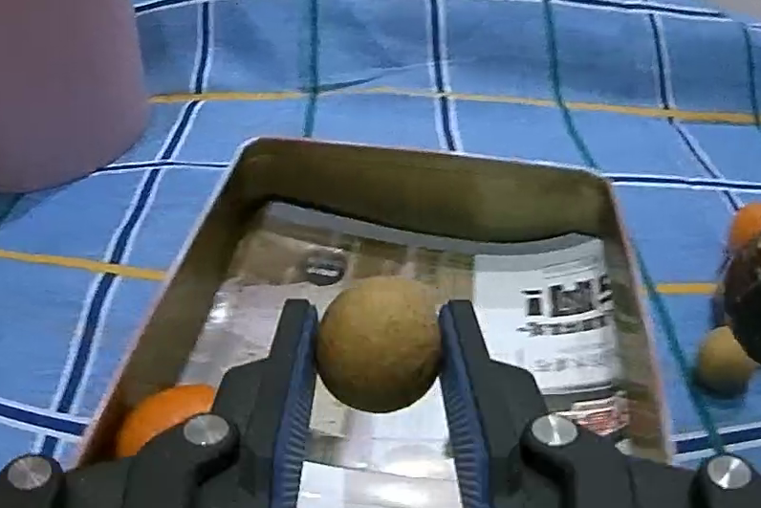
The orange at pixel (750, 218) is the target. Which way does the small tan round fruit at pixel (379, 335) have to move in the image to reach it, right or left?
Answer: right
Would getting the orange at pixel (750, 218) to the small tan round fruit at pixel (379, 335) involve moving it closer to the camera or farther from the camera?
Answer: closer
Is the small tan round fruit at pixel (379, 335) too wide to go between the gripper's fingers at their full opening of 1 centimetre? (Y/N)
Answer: Y
